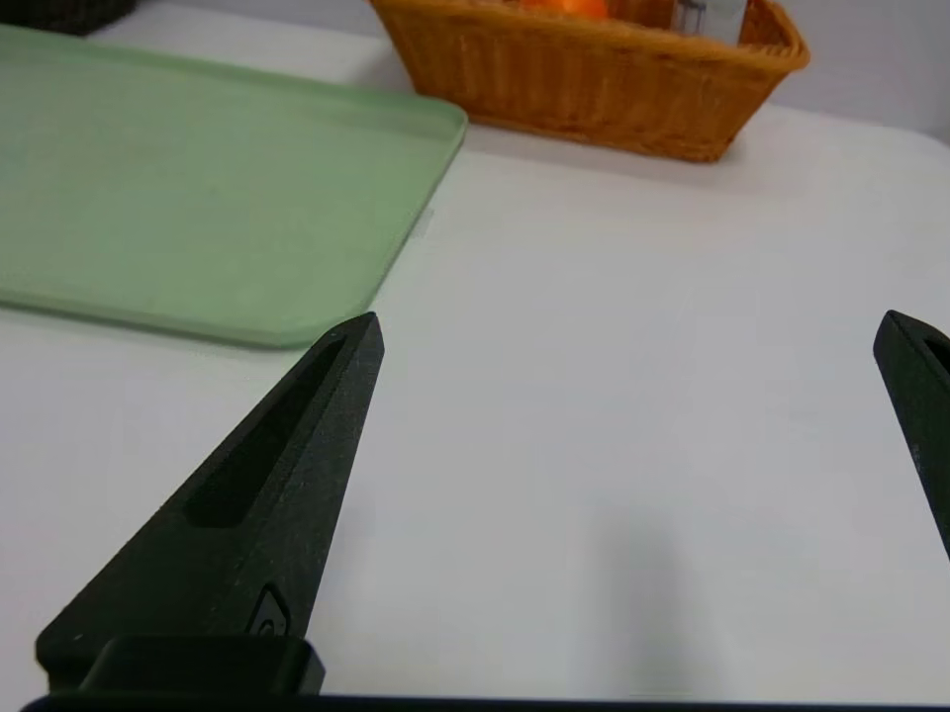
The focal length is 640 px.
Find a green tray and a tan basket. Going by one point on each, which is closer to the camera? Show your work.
Green tray: at (176, 194), depth ≈ 33.8 cm
Tan basket: at (620, 85), depth ≈ 41.8 cm
Compare the depths: 33.8 < 41.8
Closer to the camera: green tray
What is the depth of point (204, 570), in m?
0.07
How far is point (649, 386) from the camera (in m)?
0.28
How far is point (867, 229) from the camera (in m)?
0.42
